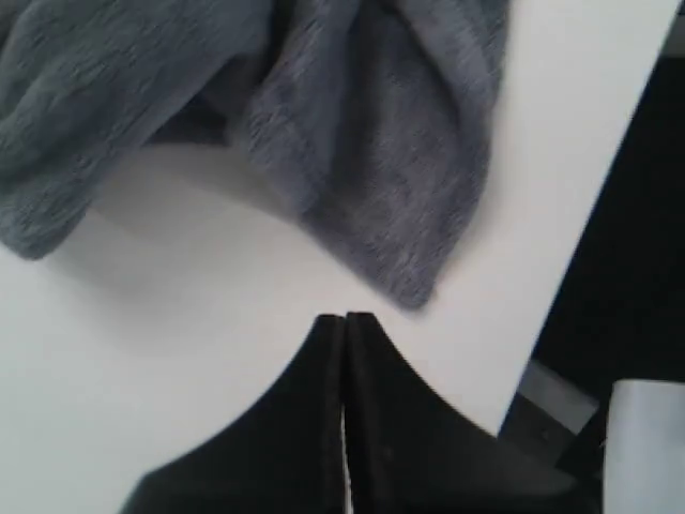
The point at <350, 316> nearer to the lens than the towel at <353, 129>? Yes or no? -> yes
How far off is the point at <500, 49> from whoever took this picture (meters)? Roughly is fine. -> About 0.23 meters from the camera.
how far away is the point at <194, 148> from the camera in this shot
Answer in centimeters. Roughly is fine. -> That's 26 centimeters.
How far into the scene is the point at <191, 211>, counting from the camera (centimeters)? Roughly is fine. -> The depth is 27 centimeters.
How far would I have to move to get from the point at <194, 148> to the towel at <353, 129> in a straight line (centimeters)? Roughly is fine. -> Just about 8 centimeters.
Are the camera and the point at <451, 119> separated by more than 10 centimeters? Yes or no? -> yes
